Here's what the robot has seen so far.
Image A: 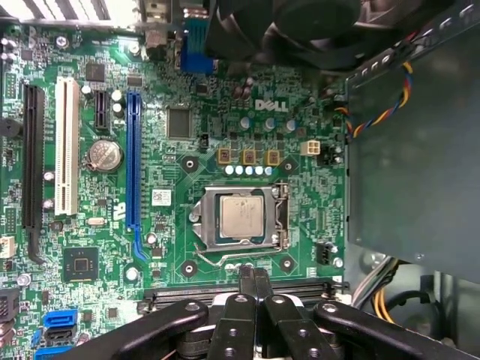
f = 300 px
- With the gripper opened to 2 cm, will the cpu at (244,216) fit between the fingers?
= No
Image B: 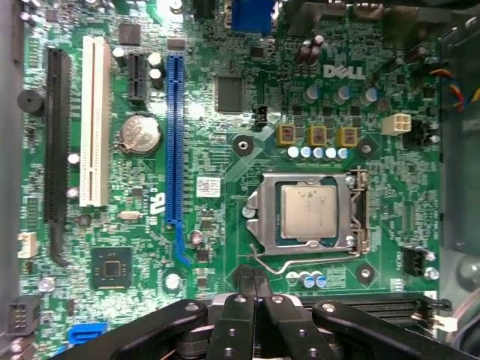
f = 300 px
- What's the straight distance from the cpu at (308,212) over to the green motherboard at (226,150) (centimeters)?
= 5.9
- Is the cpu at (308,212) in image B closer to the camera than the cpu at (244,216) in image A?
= Yes
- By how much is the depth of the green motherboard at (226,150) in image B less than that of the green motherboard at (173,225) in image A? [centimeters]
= 4.1
